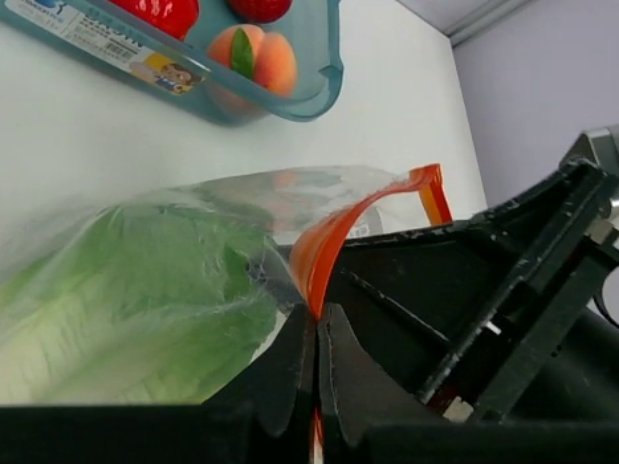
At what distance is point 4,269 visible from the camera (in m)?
0.299

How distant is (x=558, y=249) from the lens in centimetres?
15.5

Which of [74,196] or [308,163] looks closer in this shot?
[74,196]

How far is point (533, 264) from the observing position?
154 mm

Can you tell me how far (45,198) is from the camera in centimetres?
32.9

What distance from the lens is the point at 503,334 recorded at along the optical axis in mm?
160

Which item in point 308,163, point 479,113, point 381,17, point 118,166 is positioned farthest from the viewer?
point 479,113

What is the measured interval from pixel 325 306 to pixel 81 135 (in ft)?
0.924

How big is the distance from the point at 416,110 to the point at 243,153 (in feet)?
1.093

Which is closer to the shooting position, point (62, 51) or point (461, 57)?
point (62, 51)

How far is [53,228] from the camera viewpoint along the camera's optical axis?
1.064 ft

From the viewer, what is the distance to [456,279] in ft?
0.542

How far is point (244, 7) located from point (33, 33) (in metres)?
0.197

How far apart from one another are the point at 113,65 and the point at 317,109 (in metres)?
0.156

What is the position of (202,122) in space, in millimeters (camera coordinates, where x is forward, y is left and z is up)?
(437, 90, 91)

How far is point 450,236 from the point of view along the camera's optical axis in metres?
0.170

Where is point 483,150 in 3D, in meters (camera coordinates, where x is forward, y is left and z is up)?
(0.828, -0.277, 0.130)
